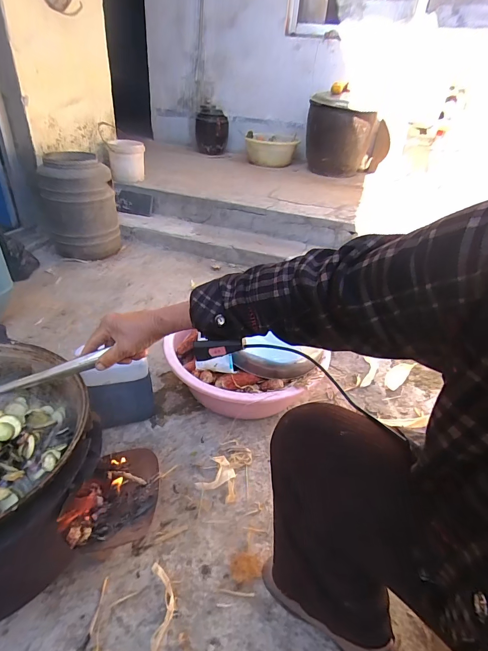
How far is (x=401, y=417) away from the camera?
96.8 cm

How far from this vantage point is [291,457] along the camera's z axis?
1.269 feet

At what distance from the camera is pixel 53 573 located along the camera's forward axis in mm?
474

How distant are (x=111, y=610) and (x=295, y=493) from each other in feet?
1.45

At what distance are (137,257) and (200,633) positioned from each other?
153.7cm

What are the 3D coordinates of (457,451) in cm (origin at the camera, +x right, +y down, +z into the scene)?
(13.6, 8.0, 21.9)

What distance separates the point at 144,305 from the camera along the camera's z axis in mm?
1397

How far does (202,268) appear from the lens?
5.595ft

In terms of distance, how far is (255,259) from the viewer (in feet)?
5.71

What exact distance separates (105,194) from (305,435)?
1.54m

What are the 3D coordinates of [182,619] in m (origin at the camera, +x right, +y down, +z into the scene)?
(-0.102, 0.490, 0.575)

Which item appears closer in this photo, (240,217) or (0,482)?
(0,482)

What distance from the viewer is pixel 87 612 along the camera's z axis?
22.48 inches

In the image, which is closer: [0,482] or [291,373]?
[0,482]

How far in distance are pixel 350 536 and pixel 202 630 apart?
37.7 cm

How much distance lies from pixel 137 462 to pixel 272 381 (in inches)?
13.76

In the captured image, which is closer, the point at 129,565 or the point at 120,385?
the point at 129,565

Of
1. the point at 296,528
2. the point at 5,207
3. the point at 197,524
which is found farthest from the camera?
the point at 5,207

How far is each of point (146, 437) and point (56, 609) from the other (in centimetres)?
35.8

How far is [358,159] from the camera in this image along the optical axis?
2.59 meters

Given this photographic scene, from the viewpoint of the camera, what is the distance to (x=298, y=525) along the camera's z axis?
1.294 feet

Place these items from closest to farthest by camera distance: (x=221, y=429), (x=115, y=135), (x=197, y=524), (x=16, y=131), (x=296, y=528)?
(x=296, y=528)
(x=197, y=524)
(x=221, y=429)
(x=16, y=131)
(x=115, y=135)

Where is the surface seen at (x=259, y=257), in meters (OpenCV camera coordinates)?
(0.079, -0.341, 1.735)
